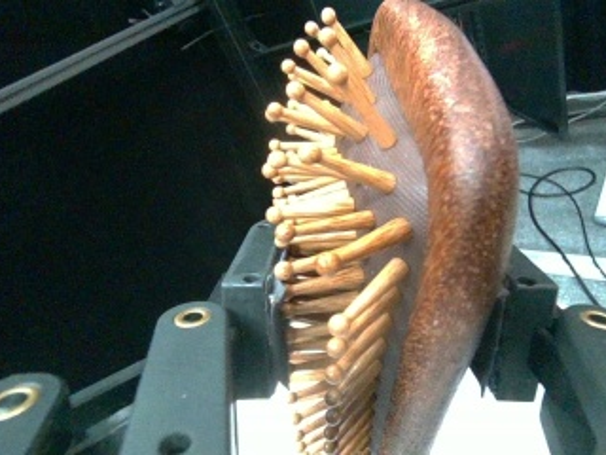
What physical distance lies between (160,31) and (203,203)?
1.655 ft

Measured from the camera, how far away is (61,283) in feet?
3.471

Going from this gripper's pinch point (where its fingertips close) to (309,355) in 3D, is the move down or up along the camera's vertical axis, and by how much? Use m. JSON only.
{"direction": "down", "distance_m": 0.019}

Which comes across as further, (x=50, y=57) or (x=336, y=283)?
(x=50, y=57)

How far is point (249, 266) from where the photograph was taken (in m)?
0.084

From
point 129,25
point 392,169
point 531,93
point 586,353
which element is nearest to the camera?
point 586,353

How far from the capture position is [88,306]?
3.643ft

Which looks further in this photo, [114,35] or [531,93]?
[531,93]

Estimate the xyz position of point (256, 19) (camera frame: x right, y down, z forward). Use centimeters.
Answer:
(-13.4, -61.1, 121.7)

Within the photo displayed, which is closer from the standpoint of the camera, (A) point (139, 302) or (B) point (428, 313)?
(B) point (428, 313)

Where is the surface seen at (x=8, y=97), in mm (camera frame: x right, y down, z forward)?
(-627, -277, 913)

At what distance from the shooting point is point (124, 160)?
1.130m

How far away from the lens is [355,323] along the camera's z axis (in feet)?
0.246

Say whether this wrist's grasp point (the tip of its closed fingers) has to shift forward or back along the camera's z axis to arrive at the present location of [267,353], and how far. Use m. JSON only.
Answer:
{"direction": "back", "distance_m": 0.032}

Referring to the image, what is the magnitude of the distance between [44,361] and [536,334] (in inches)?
48.26

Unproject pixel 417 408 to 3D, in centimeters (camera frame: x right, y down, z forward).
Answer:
(2.0, 3.1, 7.0)

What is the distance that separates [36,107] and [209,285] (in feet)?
2.280

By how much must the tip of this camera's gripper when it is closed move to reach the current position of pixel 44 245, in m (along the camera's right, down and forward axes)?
(-0.634, 0.035, 0.908)

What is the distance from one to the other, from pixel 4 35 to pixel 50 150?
25.4 centimetres

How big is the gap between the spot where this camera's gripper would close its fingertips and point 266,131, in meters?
1.396

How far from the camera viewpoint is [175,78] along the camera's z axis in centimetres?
120.0

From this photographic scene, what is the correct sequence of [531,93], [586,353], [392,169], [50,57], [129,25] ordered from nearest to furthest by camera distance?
[586,353] → [392,169] → [50,57] → [129,25] → [531,93]

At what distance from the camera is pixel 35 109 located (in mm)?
955

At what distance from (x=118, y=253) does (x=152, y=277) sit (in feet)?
0.423

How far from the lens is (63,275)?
1058 millimetres

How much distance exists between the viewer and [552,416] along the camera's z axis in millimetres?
68

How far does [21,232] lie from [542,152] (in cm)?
173.7
